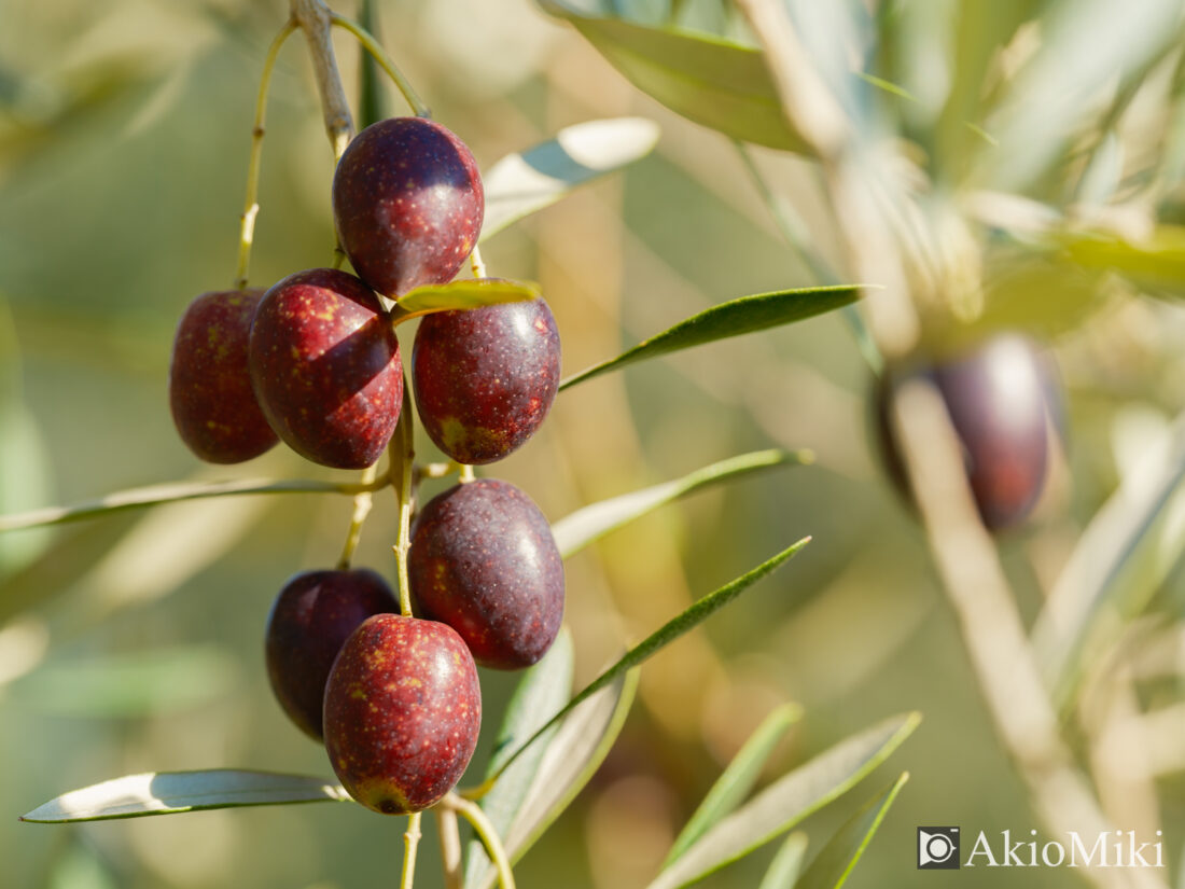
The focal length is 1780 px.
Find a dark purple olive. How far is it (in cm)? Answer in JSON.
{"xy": [401, 713], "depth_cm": 18.6}
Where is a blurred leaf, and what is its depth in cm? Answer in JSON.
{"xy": [184, 794], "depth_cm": 20.1}
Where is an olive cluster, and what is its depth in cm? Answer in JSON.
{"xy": [350, 421], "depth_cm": 18.3}
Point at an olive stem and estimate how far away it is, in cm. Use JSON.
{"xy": [256, 158], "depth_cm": 21.3}
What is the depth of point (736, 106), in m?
0.221
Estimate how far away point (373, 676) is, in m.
0.187
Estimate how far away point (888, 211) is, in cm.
27.0
